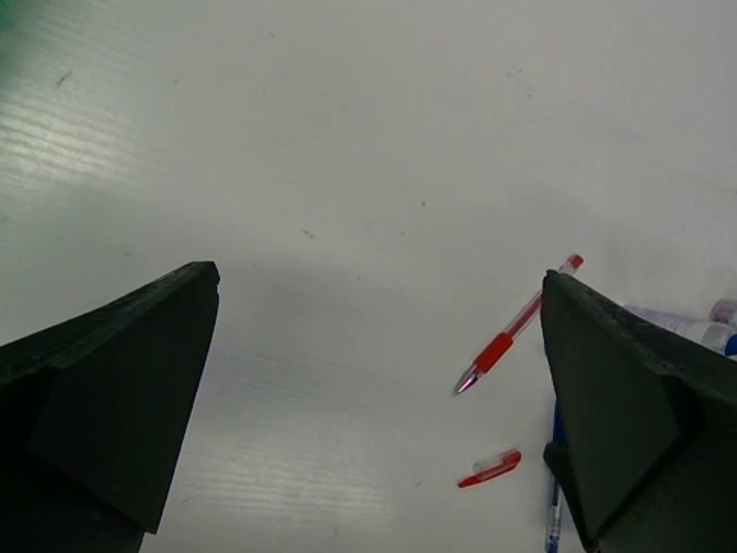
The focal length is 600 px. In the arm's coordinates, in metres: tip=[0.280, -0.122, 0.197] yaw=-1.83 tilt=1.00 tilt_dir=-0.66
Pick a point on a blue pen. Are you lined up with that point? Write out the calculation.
Blue pen: at (553, 532)
Going straight down, the gripper lands at: (203, 246)
Error right in the image: about 0.254 m
Error up in the image: about -0.215 m
Image right, in the arm's axes = (cos(yaw), sin(yaw)) = (cos(-1.83), sin(-1.83)) = (-0.256, -0.967)
Image up, in the arm's axes = (-sin(yaw), cos(yaw)) = (0.967, -0.256)
Move = error right * image right + error up * image up = 0.254 * (-0.256, -0.967) + (-0.215) * (0.967, -0.256) = (-0.273, -0.191) m
Goal = tip + move = (0.280, -0.122) + (-0.273, -0.191) = (0.007, -0.313) m
Distance to move = sqrt((-0.273)^2 + (-0.191)^2) = 0.333 m
Lined up (within 0.02 m)? 0.333 >= 0.02, so no
